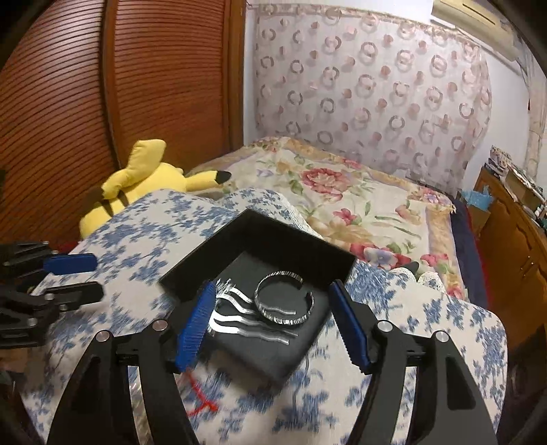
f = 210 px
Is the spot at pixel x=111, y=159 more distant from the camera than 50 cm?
Yes
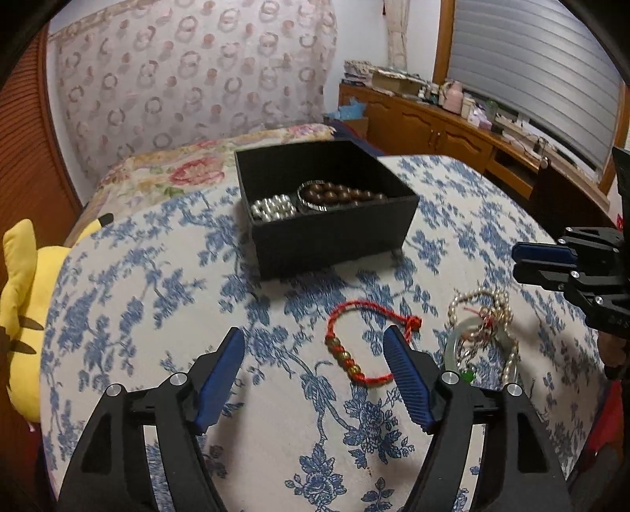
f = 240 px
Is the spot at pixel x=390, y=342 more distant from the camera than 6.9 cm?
Yes
